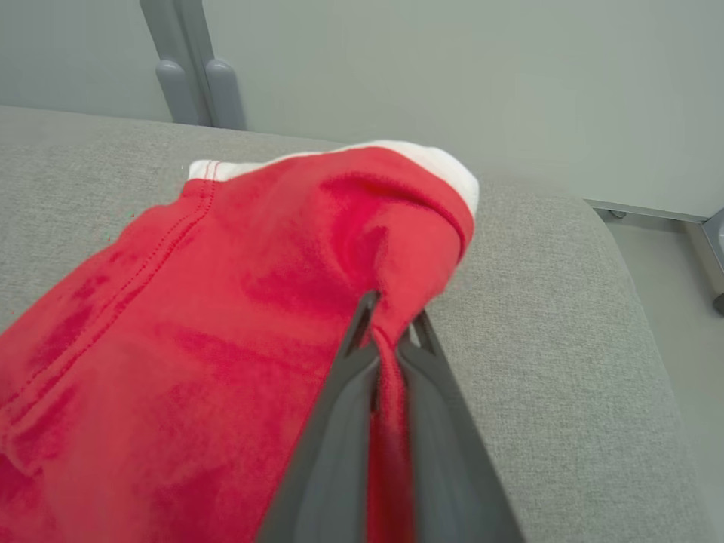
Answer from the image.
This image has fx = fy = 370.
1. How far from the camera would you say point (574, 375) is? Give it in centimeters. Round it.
About 18 centimeters from the camera.
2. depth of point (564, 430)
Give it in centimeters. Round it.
About 17 centimeters from the camera.
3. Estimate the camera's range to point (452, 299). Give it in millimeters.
It's roughly 187 millimeters from the lens.
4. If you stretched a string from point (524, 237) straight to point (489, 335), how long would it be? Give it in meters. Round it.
Around 0.07 meters.
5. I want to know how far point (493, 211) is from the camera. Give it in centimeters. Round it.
Roughly 22 centimeters from the viewpoint.
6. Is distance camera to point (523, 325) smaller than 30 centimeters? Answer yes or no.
yes
